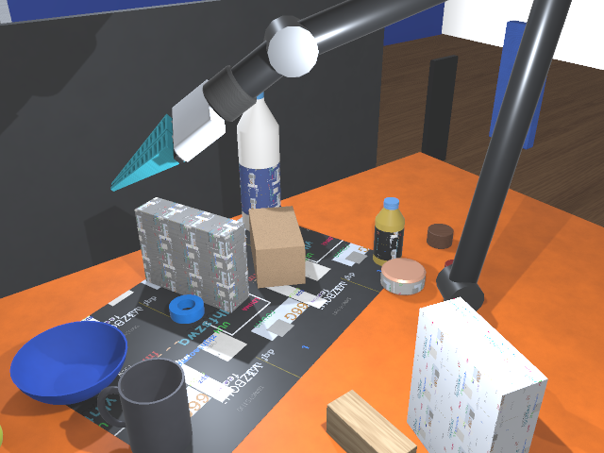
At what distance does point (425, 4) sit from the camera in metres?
0.674

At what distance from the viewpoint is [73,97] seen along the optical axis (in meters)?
1.254

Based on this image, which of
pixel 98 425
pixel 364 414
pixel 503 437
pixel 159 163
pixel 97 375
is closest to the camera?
pixel 503 437

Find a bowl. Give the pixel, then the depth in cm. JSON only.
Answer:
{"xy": [70, 361], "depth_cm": 97.0}

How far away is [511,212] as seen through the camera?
4.630 feet

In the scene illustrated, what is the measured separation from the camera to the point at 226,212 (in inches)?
63.95

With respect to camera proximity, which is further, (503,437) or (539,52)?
(539,52)

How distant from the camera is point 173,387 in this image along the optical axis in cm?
84.7

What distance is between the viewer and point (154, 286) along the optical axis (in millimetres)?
1161

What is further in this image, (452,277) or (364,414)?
(452,277)

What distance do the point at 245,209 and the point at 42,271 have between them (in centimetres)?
48.1

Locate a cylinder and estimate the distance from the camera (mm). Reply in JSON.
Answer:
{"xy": [440, 236], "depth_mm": 1256}

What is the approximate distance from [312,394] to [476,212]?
1.199 ft

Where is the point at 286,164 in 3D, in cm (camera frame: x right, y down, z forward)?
(-4.3, -17.4, 168.8)

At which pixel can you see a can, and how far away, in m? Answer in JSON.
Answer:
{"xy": [403, 276], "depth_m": 1.121}

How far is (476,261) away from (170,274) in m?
0.561

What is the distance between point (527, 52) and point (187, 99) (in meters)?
0.426

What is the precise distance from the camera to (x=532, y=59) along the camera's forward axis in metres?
0.738

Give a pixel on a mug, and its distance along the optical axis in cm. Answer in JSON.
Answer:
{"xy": [155, 418], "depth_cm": 76.9}

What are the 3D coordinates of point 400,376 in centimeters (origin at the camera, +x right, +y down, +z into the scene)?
(15.6, 23.6, 94.4)

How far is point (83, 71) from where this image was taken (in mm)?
1245
